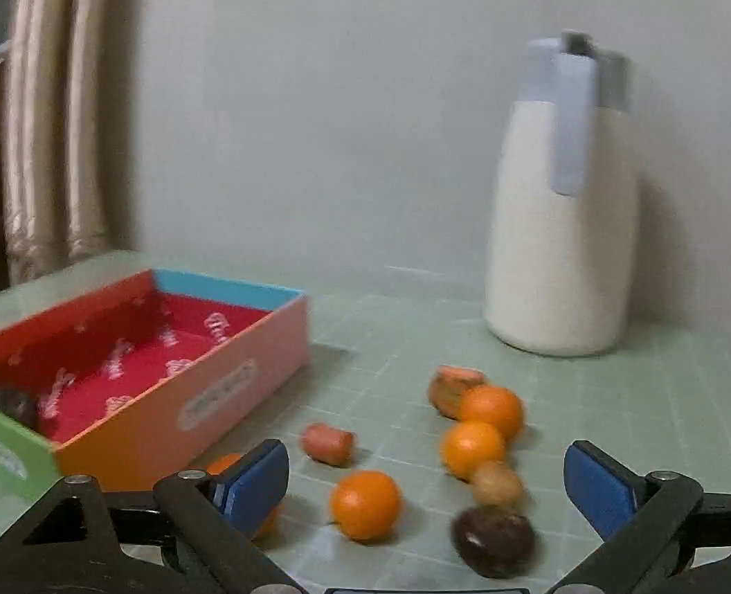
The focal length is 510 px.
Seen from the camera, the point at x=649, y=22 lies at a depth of 16.8 inches.
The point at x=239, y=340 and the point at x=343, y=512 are 5.2 inches apart.
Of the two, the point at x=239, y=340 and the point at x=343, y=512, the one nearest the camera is the point at x=343, y=512.
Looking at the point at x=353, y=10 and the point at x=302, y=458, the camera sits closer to the point at x=302, y=458.
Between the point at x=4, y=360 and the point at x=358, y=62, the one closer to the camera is the point at x=4, y=360.
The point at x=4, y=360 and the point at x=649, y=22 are 25.7 inches apart.
